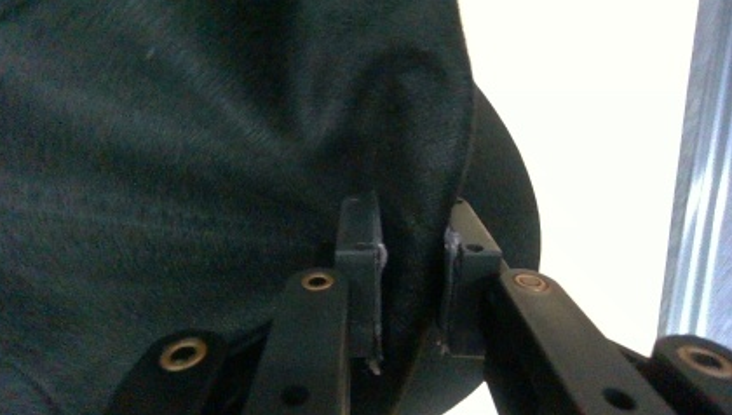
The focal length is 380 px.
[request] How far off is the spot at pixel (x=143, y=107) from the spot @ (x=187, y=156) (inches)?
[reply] Around 0.8 inches.
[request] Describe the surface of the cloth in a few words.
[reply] Finely woven, with soft folds
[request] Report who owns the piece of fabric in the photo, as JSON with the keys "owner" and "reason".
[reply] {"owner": null, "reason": "The photo can't show who owns the fabric."}
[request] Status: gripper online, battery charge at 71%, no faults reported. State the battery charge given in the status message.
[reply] 71%
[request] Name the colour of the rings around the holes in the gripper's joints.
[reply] Brassy gold or copper
